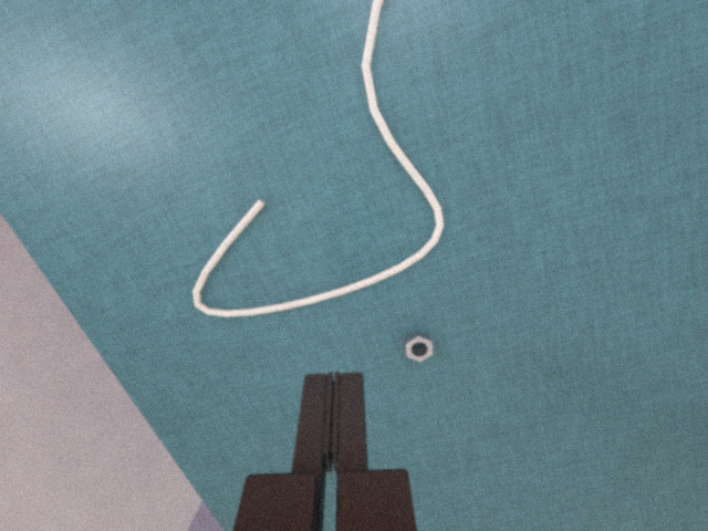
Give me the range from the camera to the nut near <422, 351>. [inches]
8.9 in.
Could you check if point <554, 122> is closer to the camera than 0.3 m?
Yes.
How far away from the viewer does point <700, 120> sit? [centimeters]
17.6 cm.
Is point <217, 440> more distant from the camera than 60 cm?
No.
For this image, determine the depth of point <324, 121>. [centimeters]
18.6 cm.
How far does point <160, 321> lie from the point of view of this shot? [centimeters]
23.6 cm.
